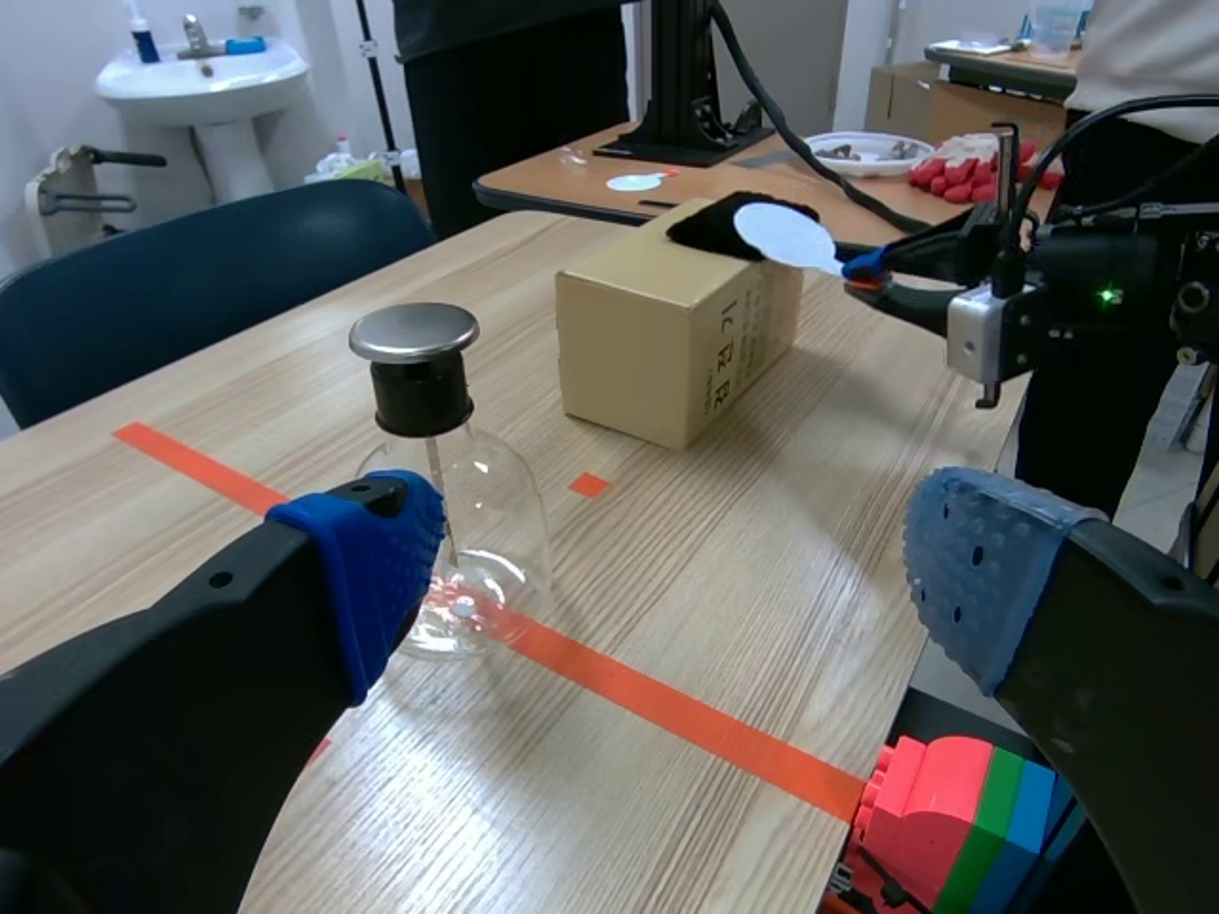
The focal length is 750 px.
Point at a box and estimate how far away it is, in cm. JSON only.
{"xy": [671, 328], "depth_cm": 43.6}
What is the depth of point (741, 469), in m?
0.47
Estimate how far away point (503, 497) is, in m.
0.33
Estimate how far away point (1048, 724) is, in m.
0.09
